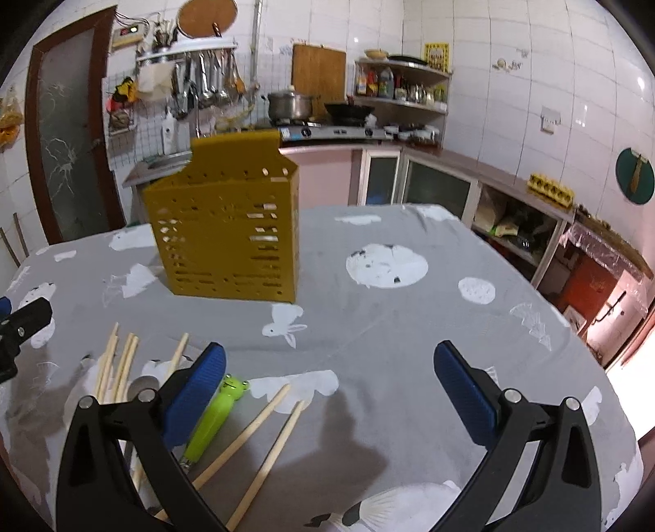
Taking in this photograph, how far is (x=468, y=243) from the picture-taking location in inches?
15.36

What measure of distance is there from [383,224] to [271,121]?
3.698 feet

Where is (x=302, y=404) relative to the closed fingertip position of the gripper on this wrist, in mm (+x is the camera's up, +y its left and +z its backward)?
(-67, 21, -42)

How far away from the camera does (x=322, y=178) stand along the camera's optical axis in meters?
1.305

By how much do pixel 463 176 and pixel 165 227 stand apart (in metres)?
1.360

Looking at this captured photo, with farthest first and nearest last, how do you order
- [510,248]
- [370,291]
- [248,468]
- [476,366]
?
1. [510,248]
2. [370,291]
3. [476,366]
4. [248,468]

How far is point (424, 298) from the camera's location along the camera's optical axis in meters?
0.276

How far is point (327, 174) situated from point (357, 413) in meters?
1.296

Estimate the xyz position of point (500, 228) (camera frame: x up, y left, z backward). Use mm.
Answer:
(216, -924, -1117)

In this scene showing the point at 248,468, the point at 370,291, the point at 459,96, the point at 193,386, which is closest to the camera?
the point at 193,386

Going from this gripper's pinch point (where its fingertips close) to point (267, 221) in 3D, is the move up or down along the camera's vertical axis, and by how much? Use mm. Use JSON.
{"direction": "up", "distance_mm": 77}

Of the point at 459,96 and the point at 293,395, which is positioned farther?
the point at 459,96

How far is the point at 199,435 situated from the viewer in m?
0.131

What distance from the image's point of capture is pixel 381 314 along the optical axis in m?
0.253

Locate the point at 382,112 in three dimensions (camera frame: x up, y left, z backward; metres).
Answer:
(1.297, -0.449, -1.771)

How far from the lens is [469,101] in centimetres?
134.8

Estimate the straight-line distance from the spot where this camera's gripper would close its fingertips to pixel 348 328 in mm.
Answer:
112

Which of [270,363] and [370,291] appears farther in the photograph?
[370,291]

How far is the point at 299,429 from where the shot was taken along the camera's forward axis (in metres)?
0.155

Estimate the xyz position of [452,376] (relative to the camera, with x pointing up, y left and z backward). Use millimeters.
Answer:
(-43, -50, -86)

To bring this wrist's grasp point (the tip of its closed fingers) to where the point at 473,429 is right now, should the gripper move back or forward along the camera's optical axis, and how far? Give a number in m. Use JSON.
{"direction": "back", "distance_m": 0.066}

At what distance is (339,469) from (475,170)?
1.399 metres

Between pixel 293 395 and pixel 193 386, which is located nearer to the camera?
pixel 193 386

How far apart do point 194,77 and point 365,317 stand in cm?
151.5

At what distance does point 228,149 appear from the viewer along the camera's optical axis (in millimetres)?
240

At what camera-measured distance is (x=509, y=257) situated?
3.863ft

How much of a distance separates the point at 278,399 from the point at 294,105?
1324mm
